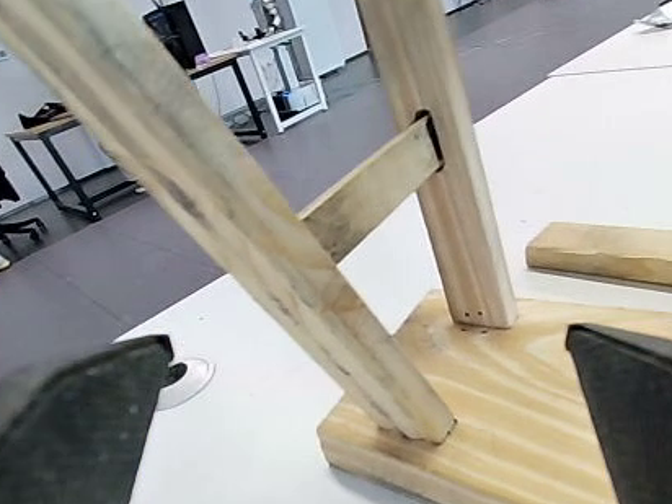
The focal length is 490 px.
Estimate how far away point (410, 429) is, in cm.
21.8
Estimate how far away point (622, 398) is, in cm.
8.0
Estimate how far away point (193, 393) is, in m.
0.364
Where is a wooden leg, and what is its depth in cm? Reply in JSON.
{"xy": [116, 70], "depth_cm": 12.1}
